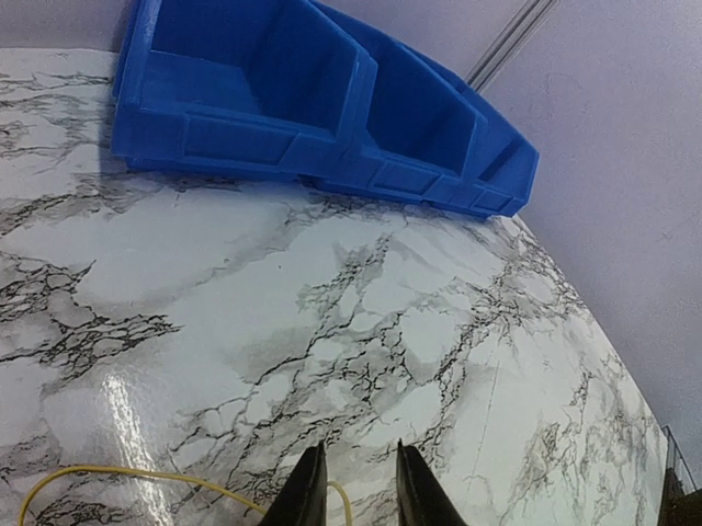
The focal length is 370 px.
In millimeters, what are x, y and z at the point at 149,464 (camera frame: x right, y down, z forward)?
(-83, 77, 118)

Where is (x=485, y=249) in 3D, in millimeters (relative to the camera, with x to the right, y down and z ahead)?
(146, -24, 408)

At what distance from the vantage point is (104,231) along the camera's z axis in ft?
0.556

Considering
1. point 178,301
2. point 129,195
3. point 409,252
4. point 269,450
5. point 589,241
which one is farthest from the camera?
point 589,241

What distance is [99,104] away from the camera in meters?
0.222

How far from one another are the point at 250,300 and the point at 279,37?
0.265m

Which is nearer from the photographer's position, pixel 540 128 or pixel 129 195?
pixel 129 195

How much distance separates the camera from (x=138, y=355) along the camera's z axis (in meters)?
0.143

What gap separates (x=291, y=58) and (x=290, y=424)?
289mm

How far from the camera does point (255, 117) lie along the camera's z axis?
20.5cm

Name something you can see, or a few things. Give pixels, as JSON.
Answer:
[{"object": "yellow cable", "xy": [111, 470]}]

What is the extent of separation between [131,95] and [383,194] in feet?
0.757

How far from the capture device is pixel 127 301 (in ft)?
0.509

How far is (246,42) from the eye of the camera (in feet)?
1.111

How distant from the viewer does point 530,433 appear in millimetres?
249

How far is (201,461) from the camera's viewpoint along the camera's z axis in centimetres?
13.0

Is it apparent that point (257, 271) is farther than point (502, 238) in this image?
No

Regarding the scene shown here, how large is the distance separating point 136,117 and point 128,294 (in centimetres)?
9.2
